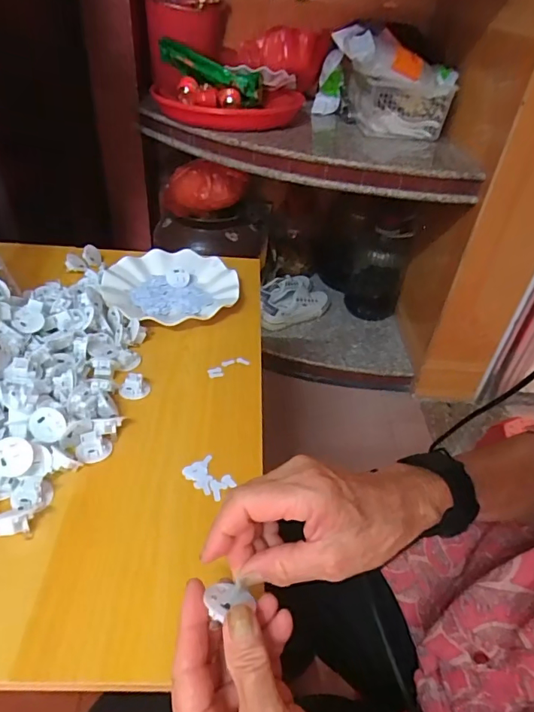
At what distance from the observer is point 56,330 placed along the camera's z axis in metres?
0.551

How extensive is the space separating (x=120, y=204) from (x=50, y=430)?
4.344 ft

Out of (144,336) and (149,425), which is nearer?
(149,425)

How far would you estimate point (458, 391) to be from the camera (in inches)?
49.18

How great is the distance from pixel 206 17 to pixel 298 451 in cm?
110.0

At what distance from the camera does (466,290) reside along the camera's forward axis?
1.049 m

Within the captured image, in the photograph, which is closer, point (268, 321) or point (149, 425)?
point (149, 425)

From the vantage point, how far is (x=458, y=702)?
12.54 inches

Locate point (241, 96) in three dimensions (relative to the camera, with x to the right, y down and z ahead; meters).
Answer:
(-0.055, -0.570, 1.035)

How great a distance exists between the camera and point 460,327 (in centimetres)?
111.4

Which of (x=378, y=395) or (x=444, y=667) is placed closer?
(x=444, y=667)

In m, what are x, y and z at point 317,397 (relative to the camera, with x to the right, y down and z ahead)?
(0.138, 0.115, 1.296)

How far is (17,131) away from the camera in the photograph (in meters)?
1.164

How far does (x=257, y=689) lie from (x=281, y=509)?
9.1 cm

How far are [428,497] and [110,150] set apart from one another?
54.21 inches

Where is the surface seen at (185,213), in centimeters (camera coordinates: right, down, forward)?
(-21.2, -37.0, 122.2)

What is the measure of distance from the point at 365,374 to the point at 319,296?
12.06 inches

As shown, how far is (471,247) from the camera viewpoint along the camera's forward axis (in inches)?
38.90

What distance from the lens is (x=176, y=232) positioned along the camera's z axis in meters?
1.271

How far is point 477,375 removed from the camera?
47.76 inches

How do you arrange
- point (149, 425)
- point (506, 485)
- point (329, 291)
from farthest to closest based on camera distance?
point (329, 291) > point (149, 425) > point (506, 485)

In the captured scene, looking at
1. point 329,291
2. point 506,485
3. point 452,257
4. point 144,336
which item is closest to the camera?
point 506,485

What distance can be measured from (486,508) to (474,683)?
11.4cm
